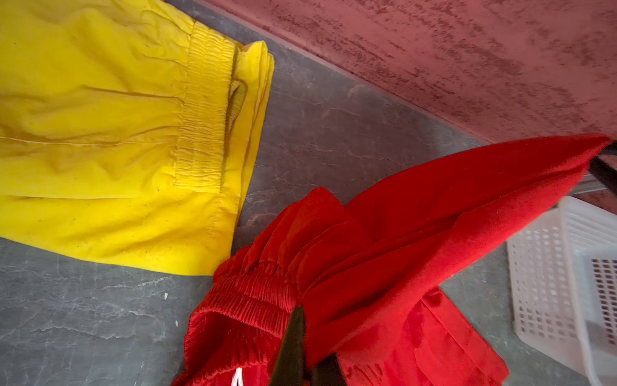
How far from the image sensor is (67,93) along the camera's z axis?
21.1 centimetres

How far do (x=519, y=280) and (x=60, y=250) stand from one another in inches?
25.76

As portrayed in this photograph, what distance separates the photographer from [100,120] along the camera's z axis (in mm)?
215

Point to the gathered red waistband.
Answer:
(253, 300)

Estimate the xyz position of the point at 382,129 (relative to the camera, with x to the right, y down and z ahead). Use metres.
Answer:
(0.133, -0.107, 0.400)

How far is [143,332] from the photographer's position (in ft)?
0.722

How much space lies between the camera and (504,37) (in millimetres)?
322

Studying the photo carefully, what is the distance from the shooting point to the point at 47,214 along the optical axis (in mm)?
192

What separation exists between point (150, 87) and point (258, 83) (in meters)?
0.129

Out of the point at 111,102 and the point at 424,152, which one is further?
the point at 424,152

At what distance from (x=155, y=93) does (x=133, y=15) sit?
0.084 m

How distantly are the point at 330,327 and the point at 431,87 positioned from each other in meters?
0.477

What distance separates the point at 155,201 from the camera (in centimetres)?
23.3

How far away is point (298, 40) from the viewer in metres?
0.378

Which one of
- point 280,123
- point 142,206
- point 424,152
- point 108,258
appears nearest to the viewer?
point 108,258

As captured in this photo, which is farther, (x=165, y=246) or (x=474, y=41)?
(x=474, y=41)

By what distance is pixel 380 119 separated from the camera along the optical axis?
1.326 ft

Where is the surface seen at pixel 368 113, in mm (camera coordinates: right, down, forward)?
(108, -133, 397)
